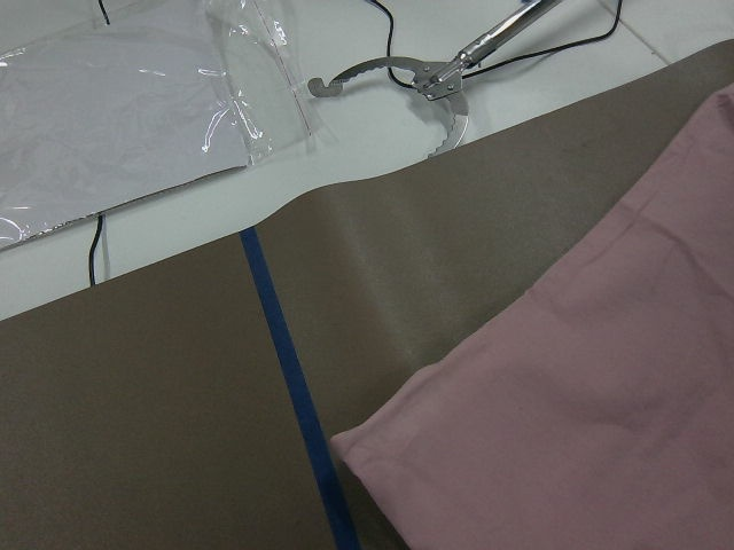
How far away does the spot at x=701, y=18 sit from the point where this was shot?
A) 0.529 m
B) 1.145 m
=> A
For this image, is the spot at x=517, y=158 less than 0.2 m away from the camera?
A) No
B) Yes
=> A
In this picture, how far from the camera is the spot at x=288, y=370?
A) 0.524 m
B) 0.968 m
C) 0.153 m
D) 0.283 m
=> D
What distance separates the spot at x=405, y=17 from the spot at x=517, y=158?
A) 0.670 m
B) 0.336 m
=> B
